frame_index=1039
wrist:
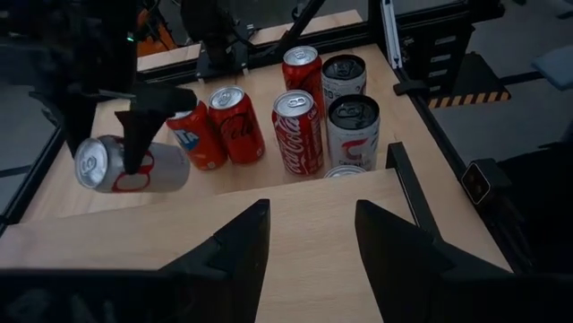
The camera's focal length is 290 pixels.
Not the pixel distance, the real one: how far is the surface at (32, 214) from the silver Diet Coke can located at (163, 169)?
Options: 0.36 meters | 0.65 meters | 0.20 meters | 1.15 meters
0.36 meters
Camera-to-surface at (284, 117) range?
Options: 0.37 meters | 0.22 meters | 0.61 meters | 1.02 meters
0.37 meters
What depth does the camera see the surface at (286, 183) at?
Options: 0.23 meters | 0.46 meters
0.46 meters
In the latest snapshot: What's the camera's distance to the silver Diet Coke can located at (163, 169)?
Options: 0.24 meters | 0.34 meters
0.34 meters
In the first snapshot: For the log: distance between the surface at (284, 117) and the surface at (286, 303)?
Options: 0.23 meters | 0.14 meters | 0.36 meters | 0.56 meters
0.23 meters
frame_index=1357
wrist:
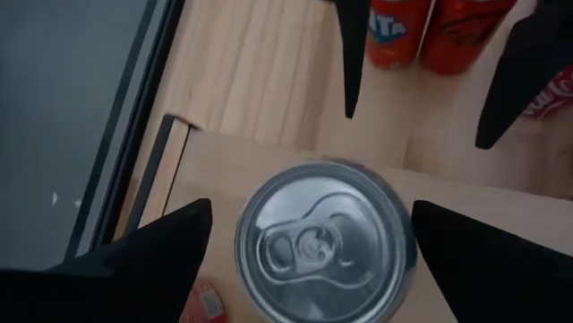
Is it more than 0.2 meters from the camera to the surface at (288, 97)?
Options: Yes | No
Yes
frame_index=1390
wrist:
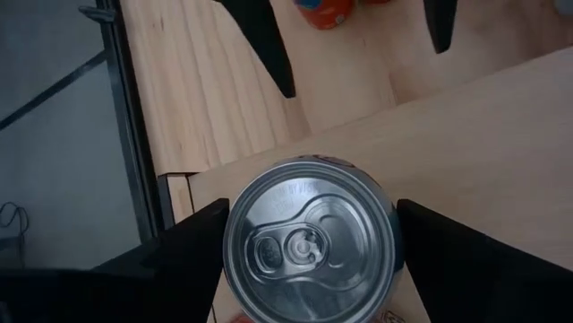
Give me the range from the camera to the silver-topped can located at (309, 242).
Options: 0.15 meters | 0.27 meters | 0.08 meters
0.08 meters
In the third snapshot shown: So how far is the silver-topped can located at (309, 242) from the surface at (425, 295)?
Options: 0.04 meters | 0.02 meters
0.04 meters
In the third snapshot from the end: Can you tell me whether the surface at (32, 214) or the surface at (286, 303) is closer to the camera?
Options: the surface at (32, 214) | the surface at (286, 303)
the surface at (286, 303)
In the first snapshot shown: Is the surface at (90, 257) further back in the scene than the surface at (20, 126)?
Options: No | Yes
No
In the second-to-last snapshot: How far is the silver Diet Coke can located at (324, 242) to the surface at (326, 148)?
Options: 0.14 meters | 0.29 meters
0.29 meters
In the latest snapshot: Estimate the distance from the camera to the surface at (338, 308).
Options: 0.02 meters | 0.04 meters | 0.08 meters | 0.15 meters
0.08 meters
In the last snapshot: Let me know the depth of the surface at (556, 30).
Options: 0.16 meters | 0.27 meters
0.27 meters
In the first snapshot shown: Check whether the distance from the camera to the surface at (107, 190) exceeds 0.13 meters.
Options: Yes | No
Yes
